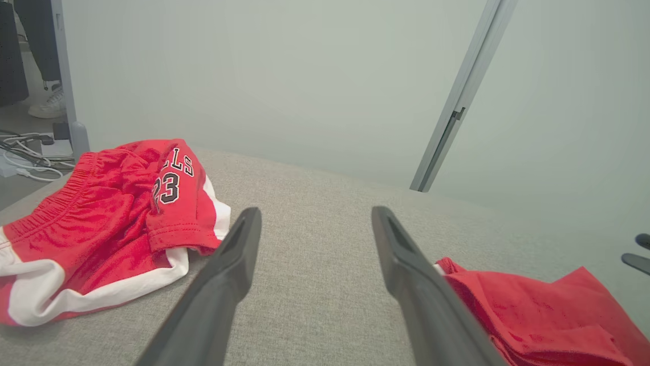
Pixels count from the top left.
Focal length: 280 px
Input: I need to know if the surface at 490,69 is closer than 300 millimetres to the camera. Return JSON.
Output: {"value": false}
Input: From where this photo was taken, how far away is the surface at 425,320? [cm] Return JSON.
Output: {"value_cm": 6.4}
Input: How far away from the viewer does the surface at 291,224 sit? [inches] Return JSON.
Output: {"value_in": 12.4}
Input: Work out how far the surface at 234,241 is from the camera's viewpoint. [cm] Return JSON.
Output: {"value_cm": 8.6}
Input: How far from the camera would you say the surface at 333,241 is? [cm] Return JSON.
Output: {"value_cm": 30.3}
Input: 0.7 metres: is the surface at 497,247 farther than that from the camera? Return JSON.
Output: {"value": false}
